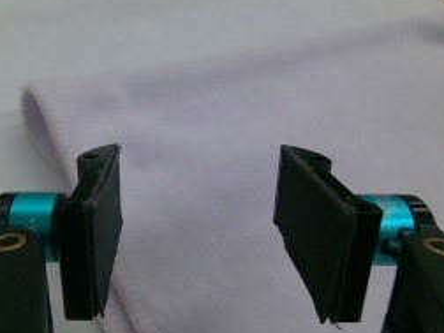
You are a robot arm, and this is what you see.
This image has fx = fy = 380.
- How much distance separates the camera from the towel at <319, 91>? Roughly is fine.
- Around 25 cm.
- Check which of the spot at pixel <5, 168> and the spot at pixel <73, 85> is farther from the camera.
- The spot at pixel <73, 85>.
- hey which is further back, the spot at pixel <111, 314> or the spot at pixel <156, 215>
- The spot at pixel <156, 215>.
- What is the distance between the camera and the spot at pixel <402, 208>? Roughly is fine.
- Around 8 cm.
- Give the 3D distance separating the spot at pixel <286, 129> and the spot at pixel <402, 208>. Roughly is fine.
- Around 13 cm.
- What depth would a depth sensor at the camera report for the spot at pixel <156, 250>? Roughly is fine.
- Around 14 cm.
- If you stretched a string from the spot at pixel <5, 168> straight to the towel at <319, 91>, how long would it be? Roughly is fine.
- Around 19 cm.
